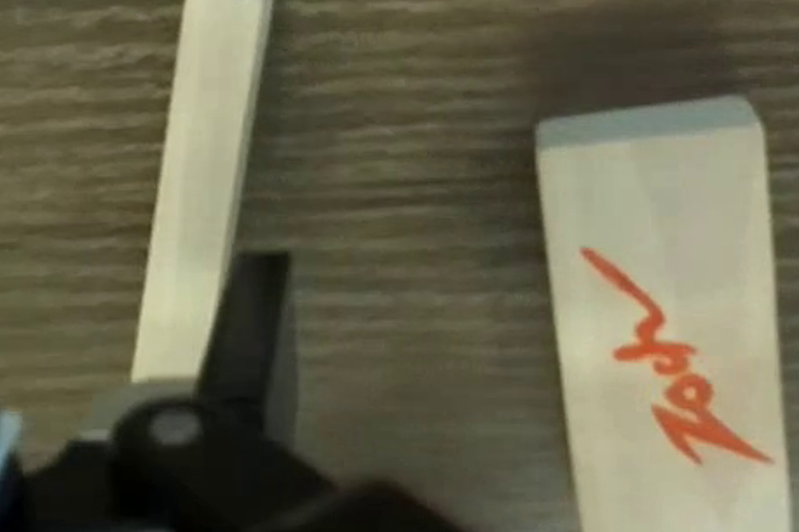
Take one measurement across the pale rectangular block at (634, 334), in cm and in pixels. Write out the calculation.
Actual size ≈ 2.7 cm
Opposite edges: (557, 344), (775, 318)
Size in pixels = sqrt((775 - 557)^2 + (344 - 318)^2) = 220 px
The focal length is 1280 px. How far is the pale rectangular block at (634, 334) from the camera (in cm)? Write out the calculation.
Distance = focal length * actual size / size in pixels = 1280 * 2.7 / 220 = 15.7 cm
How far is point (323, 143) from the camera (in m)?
0.172
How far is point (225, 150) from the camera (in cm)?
16.3
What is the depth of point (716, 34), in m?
0.167
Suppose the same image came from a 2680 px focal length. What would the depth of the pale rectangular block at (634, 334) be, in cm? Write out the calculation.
Distance = focal length * actual size / size in pixels = 2680 * 2.7 / 220 = 32.9 cm
